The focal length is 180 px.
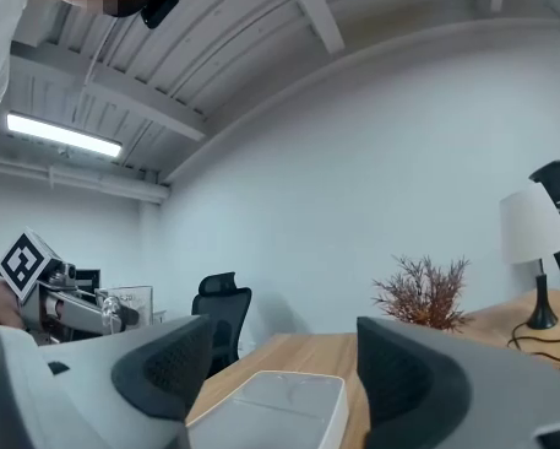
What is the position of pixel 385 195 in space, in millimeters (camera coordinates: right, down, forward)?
(658, -183, 1056)

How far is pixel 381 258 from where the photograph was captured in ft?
3.400

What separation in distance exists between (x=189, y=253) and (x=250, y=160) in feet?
4.369

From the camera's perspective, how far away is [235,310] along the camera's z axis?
3.640ft

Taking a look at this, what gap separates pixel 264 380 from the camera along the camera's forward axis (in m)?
0.308

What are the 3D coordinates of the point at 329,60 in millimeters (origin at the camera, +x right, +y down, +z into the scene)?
(398, -1341, 1199)

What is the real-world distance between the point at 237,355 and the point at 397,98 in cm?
192.9

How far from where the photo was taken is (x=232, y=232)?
172.1cm

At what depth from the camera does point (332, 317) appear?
115.5cm

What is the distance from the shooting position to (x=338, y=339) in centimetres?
62.2

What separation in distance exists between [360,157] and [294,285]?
1020 millimetres

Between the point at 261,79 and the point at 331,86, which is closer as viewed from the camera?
the point at 331,86

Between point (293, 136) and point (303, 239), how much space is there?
0.848 m

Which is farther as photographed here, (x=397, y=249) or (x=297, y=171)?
(x=297, y=171)

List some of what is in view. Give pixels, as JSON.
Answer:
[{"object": "white tray", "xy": [267, 434]}]

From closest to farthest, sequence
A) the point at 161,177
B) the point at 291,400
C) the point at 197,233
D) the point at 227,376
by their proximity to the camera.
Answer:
the point at 291,400 → the point at 227,376 → the point at 197,233 → the point at 161,177

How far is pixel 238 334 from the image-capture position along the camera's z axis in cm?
98.8

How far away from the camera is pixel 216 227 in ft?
6.090
